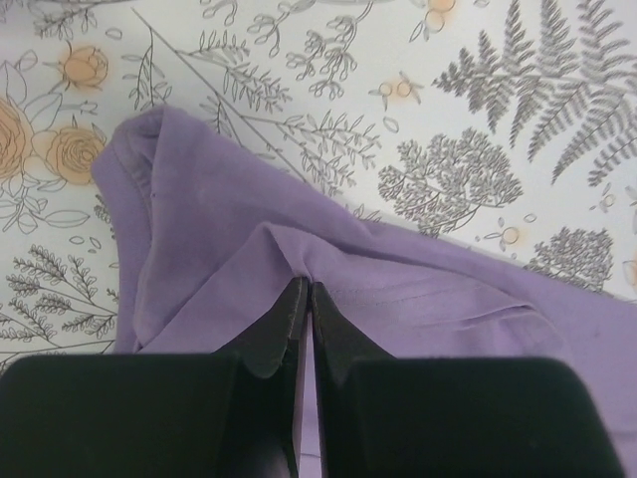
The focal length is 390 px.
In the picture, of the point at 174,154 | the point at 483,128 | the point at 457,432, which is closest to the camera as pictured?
the point at 457,432

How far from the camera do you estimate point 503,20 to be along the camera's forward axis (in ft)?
0.602

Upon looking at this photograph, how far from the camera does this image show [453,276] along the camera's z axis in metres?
0.199

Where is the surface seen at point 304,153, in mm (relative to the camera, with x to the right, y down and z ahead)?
(-3, -43, 189)

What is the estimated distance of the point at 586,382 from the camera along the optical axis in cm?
22.3

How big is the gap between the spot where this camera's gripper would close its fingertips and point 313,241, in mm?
38

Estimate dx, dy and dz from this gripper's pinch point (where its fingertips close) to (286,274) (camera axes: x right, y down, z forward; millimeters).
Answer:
(-10, -3, 36)

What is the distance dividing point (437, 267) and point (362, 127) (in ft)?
0.260

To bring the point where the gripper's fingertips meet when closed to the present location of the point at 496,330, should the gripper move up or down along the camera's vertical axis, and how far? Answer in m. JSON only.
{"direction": "down", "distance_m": 0.030}

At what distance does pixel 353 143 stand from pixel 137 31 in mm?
110

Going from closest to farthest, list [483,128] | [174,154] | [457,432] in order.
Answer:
1. [457,432]
2. [174,154]
3. [483,128]

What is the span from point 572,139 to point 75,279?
26.1 cm

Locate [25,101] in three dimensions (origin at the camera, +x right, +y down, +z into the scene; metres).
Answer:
(-0.128, -0.064, 0.174)

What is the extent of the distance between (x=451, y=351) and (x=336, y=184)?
0.359ft

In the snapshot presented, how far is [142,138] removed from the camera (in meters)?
0.171

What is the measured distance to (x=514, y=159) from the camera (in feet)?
0.649

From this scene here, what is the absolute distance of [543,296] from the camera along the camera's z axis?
211 millimetres

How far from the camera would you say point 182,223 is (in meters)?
0.178

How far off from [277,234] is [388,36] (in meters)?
0.106

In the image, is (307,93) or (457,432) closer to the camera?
(457,432)

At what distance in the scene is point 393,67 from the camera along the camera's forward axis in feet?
0.603

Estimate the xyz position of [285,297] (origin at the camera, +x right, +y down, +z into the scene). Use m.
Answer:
(-0.008, 0.017, 0.121)

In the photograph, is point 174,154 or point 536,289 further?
point 536,289

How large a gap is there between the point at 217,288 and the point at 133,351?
0.053 metres

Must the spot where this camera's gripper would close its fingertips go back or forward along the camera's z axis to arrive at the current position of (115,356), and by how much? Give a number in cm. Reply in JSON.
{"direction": "back", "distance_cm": 11.5}

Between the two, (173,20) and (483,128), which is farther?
(483,128)

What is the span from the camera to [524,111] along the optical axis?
0.634 feet
